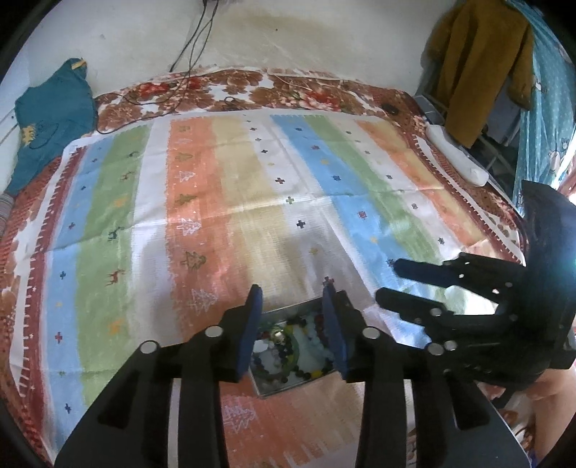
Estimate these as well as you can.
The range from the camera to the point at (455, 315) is 4.1 inches.
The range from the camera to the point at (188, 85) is 25.6 inches.
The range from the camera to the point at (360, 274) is 14.0 inches.
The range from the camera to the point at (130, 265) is 10.9 inches.
